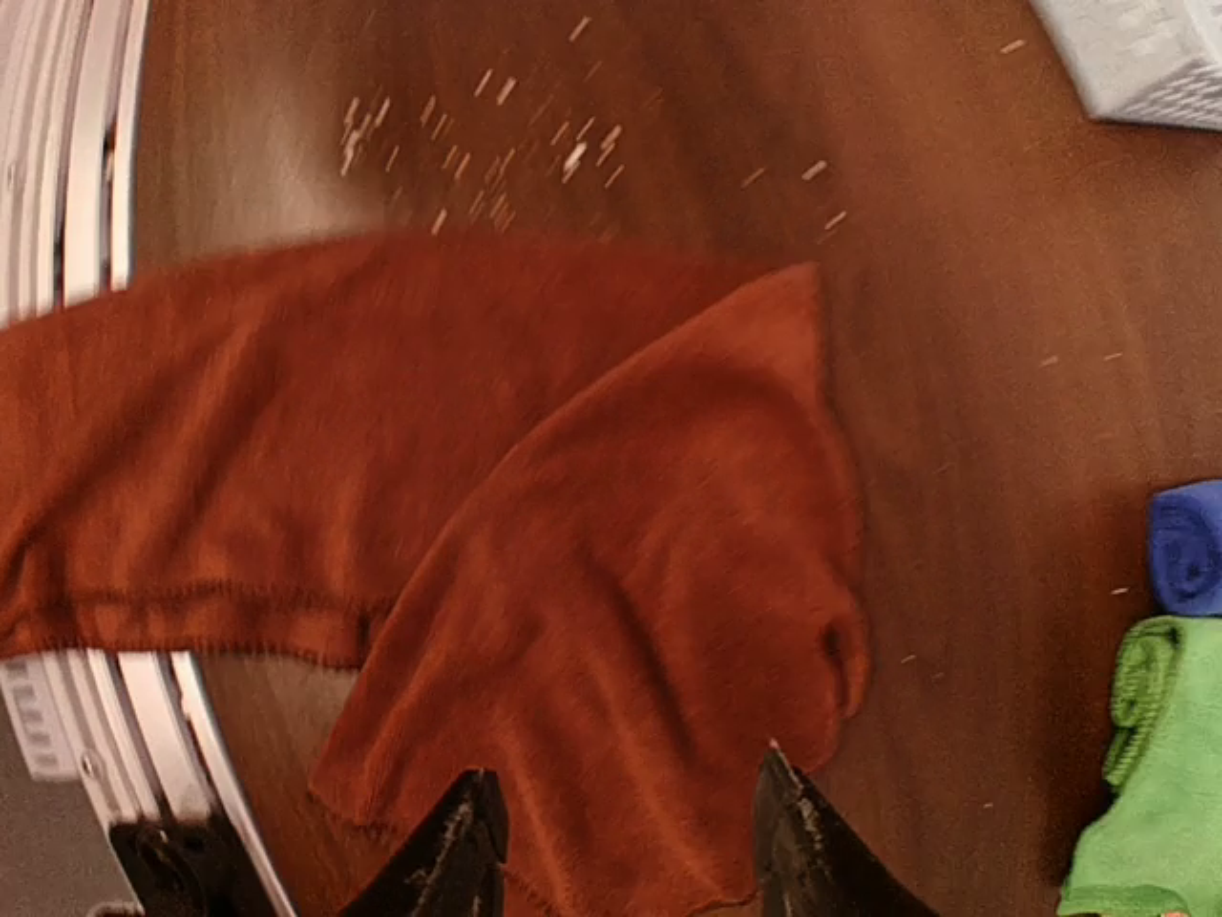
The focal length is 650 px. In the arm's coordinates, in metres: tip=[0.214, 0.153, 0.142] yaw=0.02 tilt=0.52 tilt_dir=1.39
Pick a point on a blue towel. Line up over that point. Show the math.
Blue towel: at (1177, 524)
Spot straight below the gripper: (588, 648)
Offset right in the image ≈ 0.244 m
Offset up in the image ≈ 0.031 m
Image right, in the arm's axes = (cos(yaw), sin(yaw)) = (cos(0.02), sin(0.02)) = (1.000, 0.020)
Image up, in the arm's axes = (-sin(yaw), cos(yaw)) = (-0.020, 1.000)
Move = offset right × image right + offset up × image up = 0.244 × (1.000, 0.020) + 0.031 × (-0.020, 1.000) = (0.243, 0.036) m
Target = tip + move = (0.214, 0.153) + (0.243, 0.036) = (0.457, 0.189) m
Length of the move = √(0.243² + 0.036²) = 0.246 m
Lined up already (within 0.02 m)? 0.246 ≥ 0.02, so no
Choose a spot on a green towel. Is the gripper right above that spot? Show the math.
Green towel: at (1165, 650)
Spot straight below the gripper: (588, 648)
Offset right in the image ≈ 0.230 m
Offset up in the image ≈ -0.020 m
Image right, in the arm's axes = (cos(yaw), sin(yaw)) = (cos(0.02), sin(0.02)) = (1.000, 0.020)
Image up, in the arm's axes = (-sin(yaw), cos(yaw)) = (-0.020, 1.000)
Move = offset right × image right + offset up × image up = 0.230 × (1.000, 0.020) + (-0.020) × (-0.020, 1.000) = (0.230, -0.015) m
Target = tip + move = (0.214, 0.153) + (0.230, -0.015) = (0.444, 0.138) m
Length of the move = √(0.230² + (-0.015)²) = 0.230 m
Lined up (within 0.02 m)? 0.230 ≥ 0.02, so no
